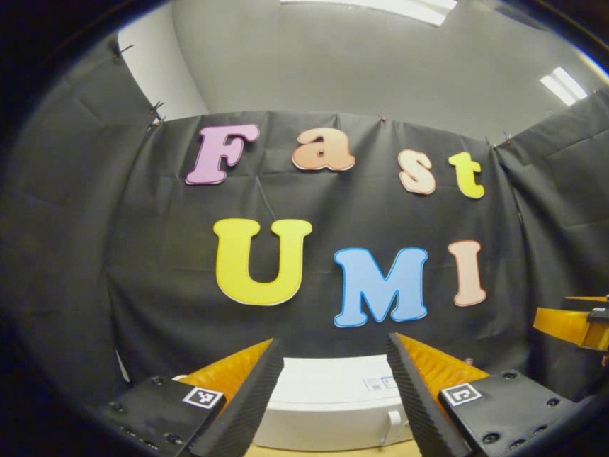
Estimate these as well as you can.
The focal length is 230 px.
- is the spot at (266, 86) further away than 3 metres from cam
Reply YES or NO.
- NO
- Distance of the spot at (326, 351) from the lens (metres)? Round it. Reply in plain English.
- The camera sees the spot at (326, 351) at a depth of 0.67 metres.
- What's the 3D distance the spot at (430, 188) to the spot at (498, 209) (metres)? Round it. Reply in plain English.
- The direct distance between the spot at (430, 188) and the spot at (498, 209) works out to 0.44 metres.
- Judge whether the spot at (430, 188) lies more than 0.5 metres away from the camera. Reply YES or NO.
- YES
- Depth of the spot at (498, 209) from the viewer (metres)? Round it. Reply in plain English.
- The spot at (498, 209) appears at a camera distance of 0.84 metres.
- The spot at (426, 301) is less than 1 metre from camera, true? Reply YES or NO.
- YES
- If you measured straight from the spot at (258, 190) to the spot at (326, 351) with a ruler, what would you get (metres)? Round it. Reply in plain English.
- The Euclidean distance from the spot at (258, 190) to the spot at (326, 351) measures 0.71 metres.
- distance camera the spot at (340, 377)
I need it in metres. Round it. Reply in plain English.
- Relative to the camera, the spot at (340, 377) sits at a depth of 0.46 metres.
